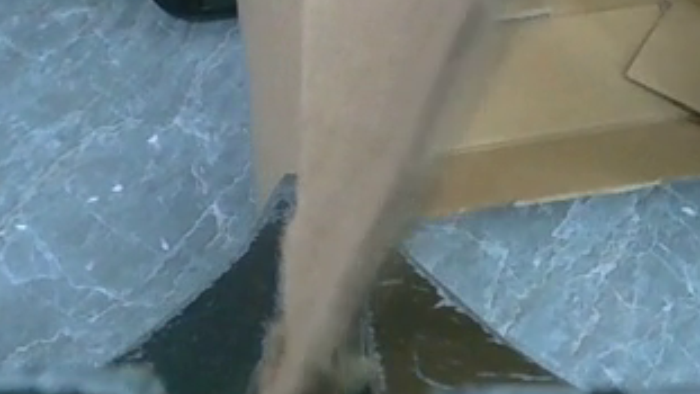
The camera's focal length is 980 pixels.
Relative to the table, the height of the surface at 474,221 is 0.000 meters.
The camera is 0.373 meters above the table.
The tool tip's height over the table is 0.235 meters.
